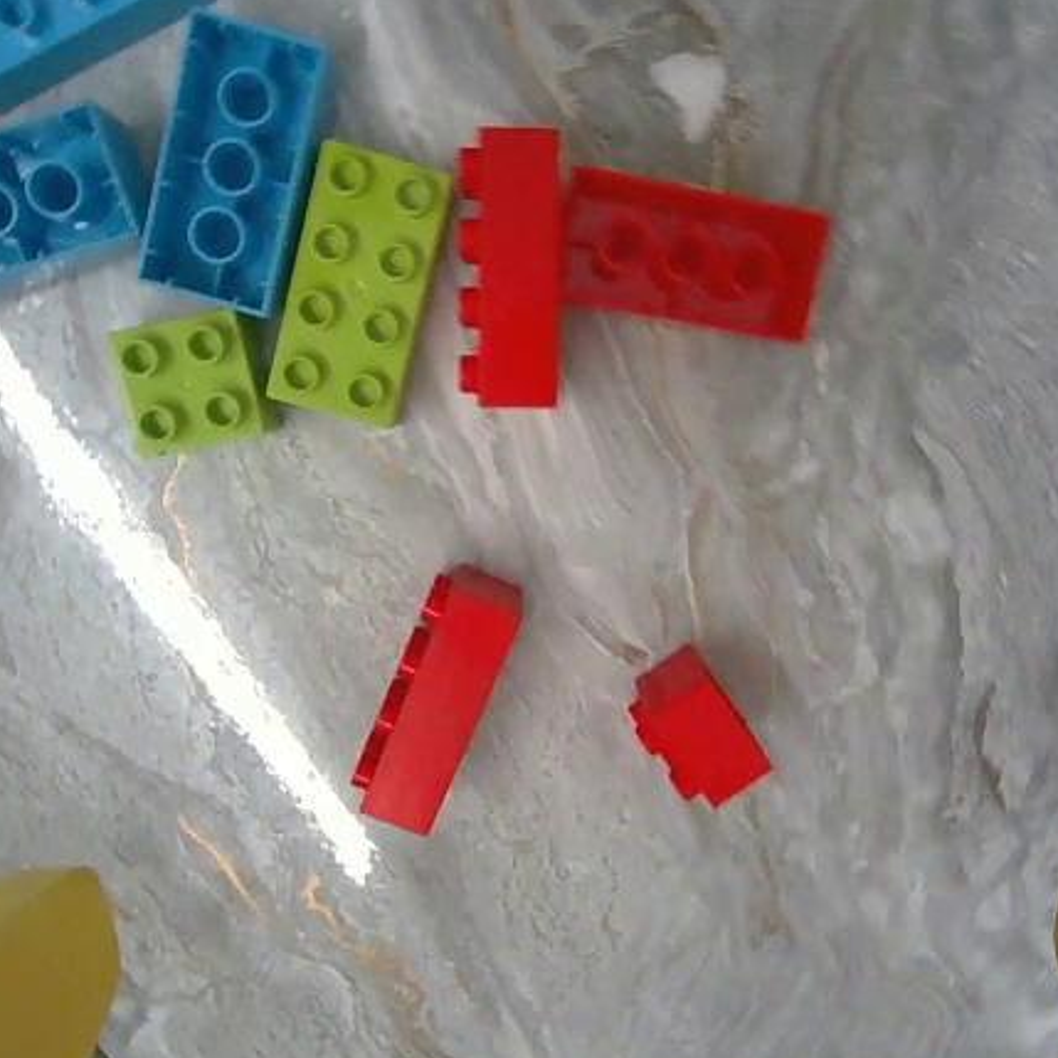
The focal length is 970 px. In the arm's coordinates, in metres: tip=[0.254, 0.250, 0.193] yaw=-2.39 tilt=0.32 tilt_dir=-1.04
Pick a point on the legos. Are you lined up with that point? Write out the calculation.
Legos: pixel (368, 282)
Spot straight below the gripper: (533, 587)
Error right in the image: about -0.039 m
Error up in the image: about 0.080 m
Image right, in the arm's axes = (cos(yaw), sin(yaw)) = (cos(-2.39), sin(-2.39)) = (-0.731, -0.683)
Image up, in the arm's axes = (-sin(yaw), cos(yaw)) = (0.683, -0.731)
Move = error right * image right + error up * image up = -0.039 * (-0.731, -0.683) + 0.080 * (0.683, -0.731) = (0.083, -0.032) m
Goal = tip + move = (0.254, 0.250) + (0.083, -0.032) = (0.337, 0.218) m
Length of the move = sqrt(0.083^2 + (-0.032)^2) = 0.089 m
Lined up (within 0.02 m)? 0.089 >= 0.02, so no
